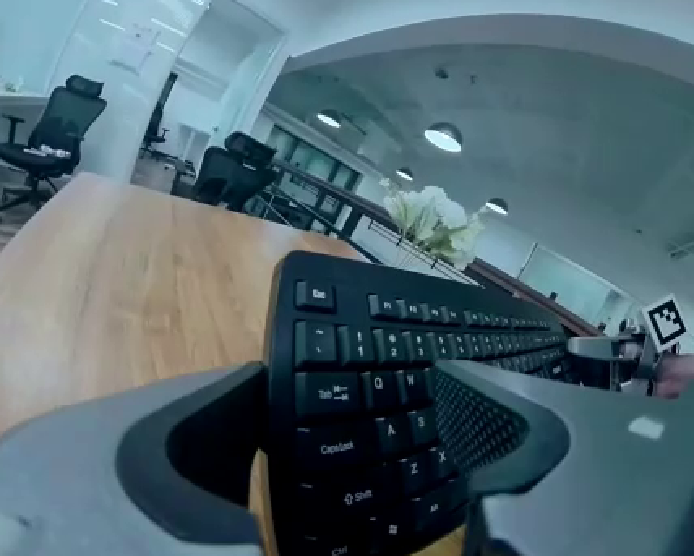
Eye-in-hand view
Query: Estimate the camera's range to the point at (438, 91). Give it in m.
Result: Around 3.031 m
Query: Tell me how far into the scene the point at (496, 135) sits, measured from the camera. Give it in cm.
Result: Around 326.4 cm
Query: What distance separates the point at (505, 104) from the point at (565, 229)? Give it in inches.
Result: Around 125.4 in
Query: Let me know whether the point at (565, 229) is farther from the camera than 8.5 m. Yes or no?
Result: No
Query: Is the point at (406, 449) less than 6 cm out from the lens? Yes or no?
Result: No
